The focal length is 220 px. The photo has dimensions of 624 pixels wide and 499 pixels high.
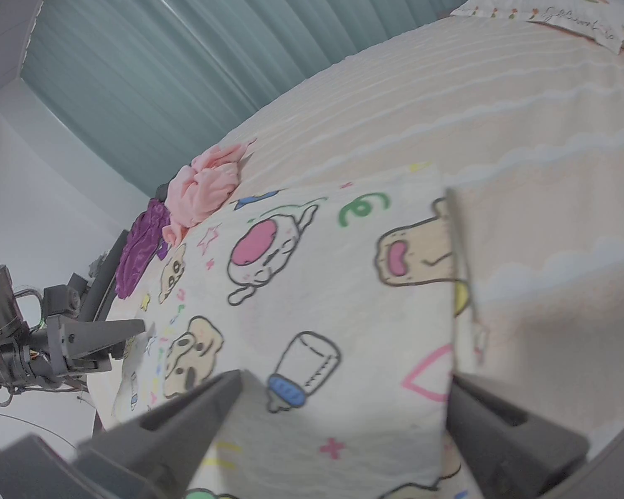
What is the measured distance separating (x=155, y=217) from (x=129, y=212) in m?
2.016

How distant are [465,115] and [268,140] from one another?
39.8 cm

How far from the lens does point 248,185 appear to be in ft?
1.093

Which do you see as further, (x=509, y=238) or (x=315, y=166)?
(x=315, y=166)

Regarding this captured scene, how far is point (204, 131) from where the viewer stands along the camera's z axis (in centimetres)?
154.1

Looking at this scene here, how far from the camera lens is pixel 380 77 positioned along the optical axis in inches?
13.05

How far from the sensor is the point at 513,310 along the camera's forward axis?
6.4cm

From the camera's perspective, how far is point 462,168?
4.71 inches

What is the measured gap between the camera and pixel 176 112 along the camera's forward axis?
4.609 feet

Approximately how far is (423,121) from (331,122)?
159mm

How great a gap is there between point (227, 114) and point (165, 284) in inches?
66.68

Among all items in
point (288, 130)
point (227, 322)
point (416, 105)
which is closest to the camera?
point (227, 322)

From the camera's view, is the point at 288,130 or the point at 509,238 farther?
the point at 288,130

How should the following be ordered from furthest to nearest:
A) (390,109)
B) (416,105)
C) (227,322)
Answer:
(390,109)
(416,105)
(227,322)

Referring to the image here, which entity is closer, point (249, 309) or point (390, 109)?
point (249, 309)

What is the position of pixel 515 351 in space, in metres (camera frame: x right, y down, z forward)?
(0.077, 0.038, 0.056)

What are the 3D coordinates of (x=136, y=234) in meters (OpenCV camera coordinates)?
(-0.519, -0.051, 0.543)

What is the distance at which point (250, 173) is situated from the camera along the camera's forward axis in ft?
1.209

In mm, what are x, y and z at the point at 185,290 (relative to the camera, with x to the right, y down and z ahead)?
(-87, 27, 136)

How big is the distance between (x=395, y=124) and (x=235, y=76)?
1547 millimetres

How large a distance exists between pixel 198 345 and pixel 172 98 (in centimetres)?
197.6

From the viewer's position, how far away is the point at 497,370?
0.057 meters

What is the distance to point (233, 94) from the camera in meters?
1.286
